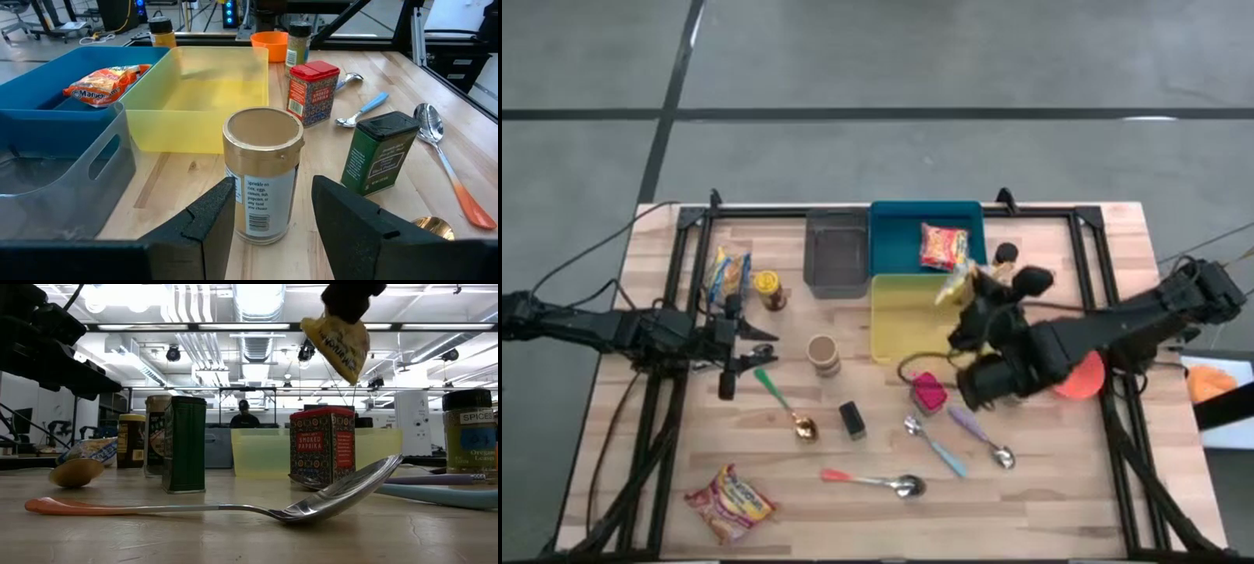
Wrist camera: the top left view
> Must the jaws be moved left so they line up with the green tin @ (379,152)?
No
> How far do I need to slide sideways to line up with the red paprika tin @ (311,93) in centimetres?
7.3 centimetres right
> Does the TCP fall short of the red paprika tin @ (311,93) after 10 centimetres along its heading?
Yes
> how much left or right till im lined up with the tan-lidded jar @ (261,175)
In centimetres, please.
0.3 centimetres left
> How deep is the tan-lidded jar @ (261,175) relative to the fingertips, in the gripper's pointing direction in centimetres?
Approx. 6.0 centimetres
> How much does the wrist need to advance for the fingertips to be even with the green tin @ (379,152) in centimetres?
Approx. 12.4 centimetres
